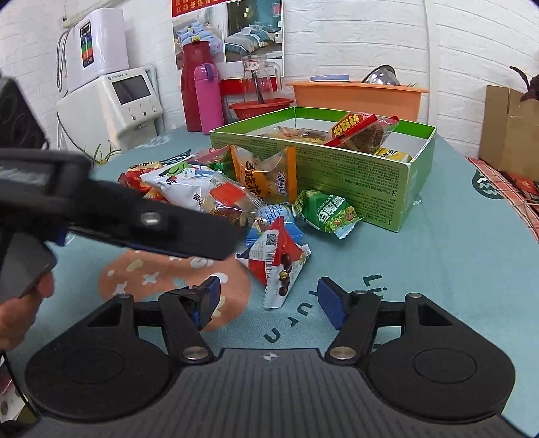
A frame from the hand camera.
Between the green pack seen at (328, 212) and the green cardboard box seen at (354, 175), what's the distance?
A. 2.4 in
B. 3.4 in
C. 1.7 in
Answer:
C
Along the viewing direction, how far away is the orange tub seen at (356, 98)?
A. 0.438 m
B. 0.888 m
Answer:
A
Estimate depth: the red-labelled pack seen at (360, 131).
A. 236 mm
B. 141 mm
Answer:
A
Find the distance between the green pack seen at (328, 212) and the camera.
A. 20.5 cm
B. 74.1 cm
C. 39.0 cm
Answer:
A
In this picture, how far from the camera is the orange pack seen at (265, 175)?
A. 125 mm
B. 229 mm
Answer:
B
